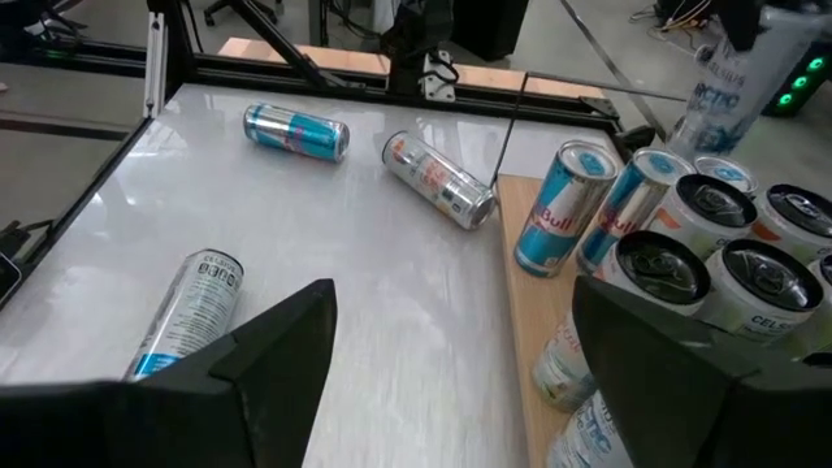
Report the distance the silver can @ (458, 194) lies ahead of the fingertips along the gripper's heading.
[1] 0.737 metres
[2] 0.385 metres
2
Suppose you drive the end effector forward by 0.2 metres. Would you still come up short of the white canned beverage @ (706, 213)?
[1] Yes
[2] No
2
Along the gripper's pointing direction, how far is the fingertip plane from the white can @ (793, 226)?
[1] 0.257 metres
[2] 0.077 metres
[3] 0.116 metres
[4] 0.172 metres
4
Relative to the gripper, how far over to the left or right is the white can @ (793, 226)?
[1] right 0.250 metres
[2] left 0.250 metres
1
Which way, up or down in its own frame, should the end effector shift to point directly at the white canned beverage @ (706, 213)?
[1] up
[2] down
2
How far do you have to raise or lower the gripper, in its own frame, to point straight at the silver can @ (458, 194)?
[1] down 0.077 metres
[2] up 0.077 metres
1
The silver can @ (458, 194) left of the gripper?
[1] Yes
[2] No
2
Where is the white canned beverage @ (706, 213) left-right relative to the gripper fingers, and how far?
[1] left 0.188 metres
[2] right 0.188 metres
2
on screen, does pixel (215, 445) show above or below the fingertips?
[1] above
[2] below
2
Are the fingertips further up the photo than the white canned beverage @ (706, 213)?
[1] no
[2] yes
1
